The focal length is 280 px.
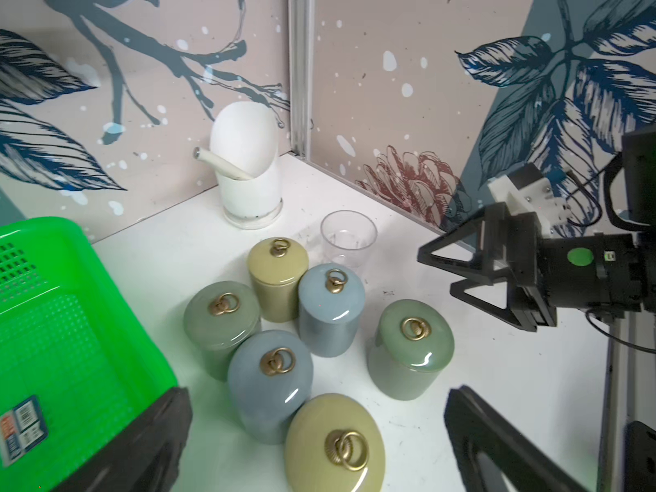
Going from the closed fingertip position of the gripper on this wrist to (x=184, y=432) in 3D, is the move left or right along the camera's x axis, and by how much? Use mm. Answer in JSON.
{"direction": "left", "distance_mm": 44}

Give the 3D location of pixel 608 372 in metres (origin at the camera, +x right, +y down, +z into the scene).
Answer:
(0.372, 0.158, 0.383)

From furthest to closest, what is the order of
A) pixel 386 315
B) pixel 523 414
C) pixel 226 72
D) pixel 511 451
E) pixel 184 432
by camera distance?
pixel 226 72 → pixel 523 414 → pixel 386 315 → pixel 184 432 → pixel 511 451

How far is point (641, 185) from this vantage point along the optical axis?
19.1 centimetres

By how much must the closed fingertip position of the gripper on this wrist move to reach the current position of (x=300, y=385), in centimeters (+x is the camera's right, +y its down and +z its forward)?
(-2.2, 6.9, 15.5)

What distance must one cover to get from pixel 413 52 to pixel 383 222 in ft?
0.956

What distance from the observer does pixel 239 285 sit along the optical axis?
0.319 meters

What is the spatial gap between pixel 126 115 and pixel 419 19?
1.724 feet

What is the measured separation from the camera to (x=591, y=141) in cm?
40.8

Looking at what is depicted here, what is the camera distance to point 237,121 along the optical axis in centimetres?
47.8

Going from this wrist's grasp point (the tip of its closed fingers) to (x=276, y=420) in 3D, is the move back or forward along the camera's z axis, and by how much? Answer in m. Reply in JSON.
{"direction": "forward", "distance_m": 0.144}

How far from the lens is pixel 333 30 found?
57.3 centimetres

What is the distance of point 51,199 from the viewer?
43.3 centimetres

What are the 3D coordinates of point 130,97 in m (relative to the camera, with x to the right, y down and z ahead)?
(-0.340, -0.240, 0.460)

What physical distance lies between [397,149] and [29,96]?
61.9 centimetres

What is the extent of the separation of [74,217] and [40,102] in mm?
173

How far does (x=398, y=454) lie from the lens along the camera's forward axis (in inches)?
11.76

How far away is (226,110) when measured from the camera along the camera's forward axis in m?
0.465

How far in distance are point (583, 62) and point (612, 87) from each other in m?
0.047

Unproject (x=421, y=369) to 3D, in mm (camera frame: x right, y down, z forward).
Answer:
(91, 113, 275)

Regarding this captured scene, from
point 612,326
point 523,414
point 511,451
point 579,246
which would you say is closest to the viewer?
point 511,451

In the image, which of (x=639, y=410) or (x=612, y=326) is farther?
(x=612, y=326)

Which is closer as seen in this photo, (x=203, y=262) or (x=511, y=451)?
(x=511, y=451)

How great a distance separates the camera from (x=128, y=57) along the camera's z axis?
43.5 cm

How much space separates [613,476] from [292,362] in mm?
356

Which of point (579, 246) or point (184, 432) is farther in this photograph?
point (579, 246)

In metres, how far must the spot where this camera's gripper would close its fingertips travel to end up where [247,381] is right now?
0.177
